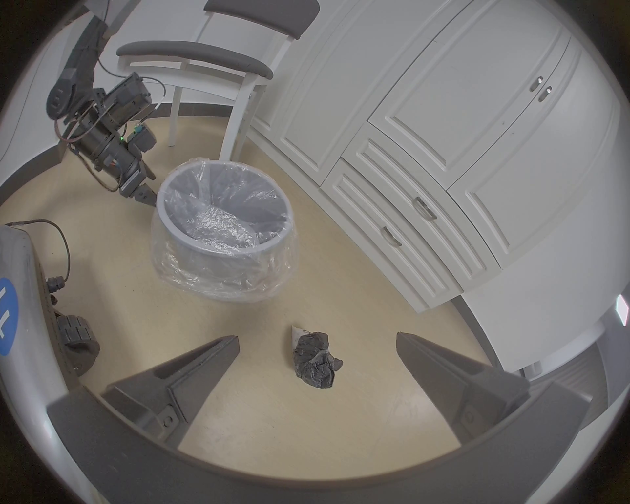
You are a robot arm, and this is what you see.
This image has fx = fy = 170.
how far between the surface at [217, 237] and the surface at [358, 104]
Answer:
0.703m
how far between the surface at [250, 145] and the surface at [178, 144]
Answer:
0.425m
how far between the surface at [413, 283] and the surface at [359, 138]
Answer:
0.668m
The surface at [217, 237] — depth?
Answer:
0.284m
